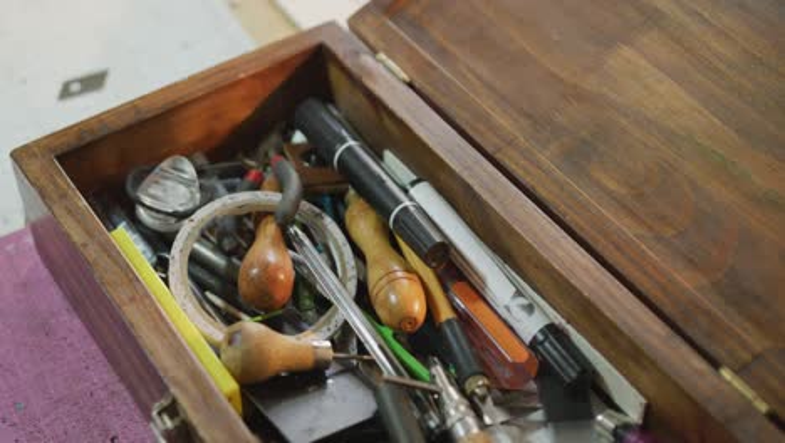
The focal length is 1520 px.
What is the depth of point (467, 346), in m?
0.736
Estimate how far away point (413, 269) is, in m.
0.767
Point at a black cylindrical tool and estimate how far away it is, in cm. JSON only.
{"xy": [371, 180], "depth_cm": 77.5}
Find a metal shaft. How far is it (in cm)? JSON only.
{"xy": [346, 304], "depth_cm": 74.0}
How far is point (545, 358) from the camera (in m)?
0.728
